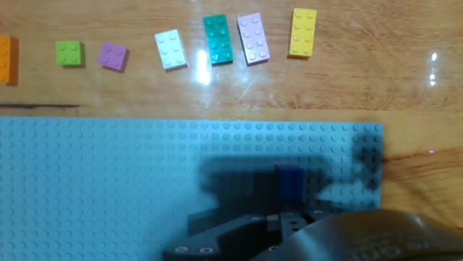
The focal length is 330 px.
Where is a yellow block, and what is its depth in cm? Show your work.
Location: (304, 15)
Edge pixels: (291, 31), (314, 33)
Apparent size = √((314 - 291)² + (33 - 31)²) = 23 px
True size ≈ 1.6 cm
Distance = focal length × true size / apparent size = 330 × 1.6 / 23 = 23.0 cm
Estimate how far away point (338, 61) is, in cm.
24.3
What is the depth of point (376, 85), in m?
0.24
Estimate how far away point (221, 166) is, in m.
0.24
